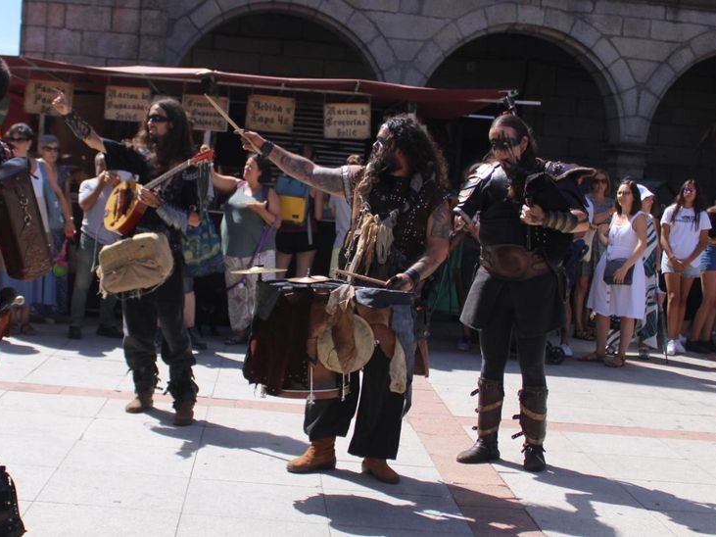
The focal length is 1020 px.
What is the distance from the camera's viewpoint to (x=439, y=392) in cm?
753

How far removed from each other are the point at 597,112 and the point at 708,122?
1929 millimetres

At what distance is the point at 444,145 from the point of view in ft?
40.2

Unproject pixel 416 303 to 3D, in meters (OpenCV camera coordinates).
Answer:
(0.29, 0.17, 5.11)

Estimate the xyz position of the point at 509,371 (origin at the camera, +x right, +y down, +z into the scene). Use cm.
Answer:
(131, 90, 890)

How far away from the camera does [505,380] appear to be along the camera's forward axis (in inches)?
333

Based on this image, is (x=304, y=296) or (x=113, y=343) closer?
(x=304, y=296)

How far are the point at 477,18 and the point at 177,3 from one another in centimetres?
390

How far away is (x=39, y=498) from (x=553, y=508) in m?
2.38

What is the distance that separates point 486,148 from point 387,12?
118 inches

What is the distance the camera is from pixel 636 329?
9823 mm

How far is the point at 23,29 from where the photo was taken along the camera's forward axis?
11910 millimetres

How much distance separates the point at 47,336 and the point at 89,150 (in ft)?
13.2

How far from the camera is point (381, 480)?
5.03 meters

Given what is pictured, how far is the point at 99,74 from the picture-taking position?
10118 millimetres

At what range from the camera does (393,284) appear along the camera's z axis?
4705mm

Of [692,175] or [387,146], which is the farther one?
[692,175]

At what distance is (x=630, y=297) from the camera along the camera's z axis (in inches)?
371

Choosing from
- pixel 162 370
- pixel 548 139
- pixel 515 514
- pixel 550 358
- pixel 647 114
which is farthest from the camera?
pixel 548 139

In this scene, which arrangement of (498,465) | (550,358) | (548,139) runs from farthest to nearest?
(548,139)
(550,358)
(498,465)

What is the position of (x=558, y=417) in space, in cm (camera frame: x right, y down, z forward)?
(136, 102, 700)

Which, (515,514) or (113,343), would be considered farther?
(113,343)

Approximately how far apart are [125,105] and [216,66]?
5.31 metres
